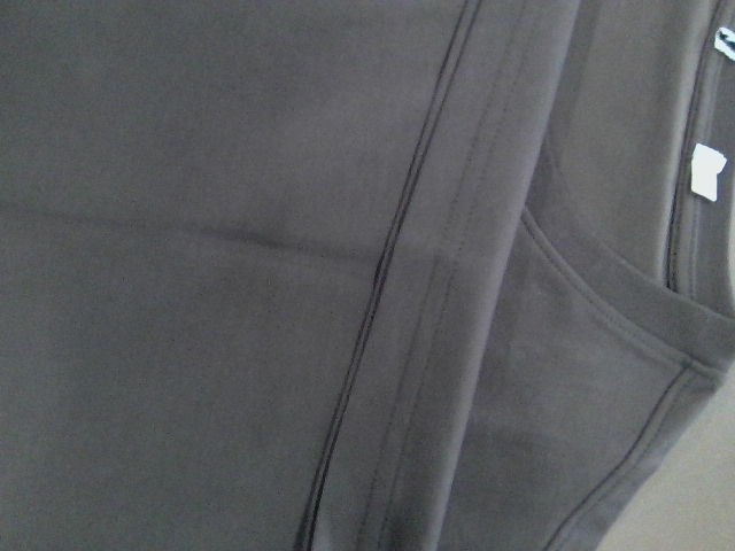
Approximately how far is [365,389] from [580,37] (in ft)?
0.485

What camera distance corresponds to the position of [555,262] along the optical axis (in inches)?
7.15

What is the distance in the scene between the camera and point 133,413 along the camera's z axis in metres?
0.157

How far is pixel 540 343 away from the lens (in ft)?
0.583

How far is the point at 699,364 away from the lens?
185 mm

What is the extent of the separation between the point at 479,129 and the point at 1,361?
0.543 feet

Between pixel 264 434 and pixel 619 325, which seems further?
pixel 619 325

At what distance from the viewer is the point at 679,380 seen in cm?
18.3

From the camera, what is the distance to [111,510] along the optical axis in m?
0.153

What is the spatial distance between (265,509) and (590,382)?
11.3 cm

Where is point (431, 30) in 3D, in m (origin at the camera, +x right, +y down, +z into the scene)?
(0.022, -0.085, 0.185)

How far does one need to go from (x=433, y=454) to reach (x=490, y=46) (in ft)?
0.461

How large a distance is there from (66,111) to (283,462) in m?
0.127

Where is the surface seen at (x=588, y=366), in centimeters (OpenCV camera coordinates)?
(7.4, 3.1, 17.9)

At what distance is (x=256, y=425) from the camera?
0.530 ft

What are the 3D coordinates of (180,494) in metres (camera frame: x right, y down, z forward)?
(-0.055, 0.065, 0.156)

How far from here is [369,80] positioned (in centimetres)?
18.0

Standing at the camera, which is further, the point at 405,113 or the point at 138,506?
the point at 405,113

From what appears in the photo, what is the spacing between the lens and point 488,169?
0.182m

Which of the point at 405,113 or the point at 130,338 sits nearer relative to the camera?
the point at 130,338

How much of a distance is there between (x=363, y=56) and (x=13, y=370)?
5.75 inches
